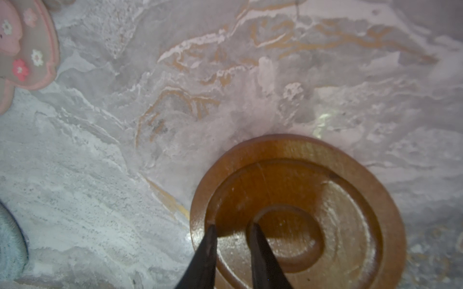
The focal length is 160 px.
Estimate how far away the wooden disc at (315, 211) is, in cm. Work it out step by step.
Actual size ≈ 10.5 cm
Opposite edges: (190, 211), (398, 211)
Apparent size = 398 - 190 = 208 px
Distance = focal length · actual size / apparent size = 160 · 10.5 / 208 = 8.1 cm
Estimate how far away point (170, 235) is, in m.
0.119
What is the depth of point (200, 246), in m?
0.076
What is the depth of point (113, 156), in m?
0.117
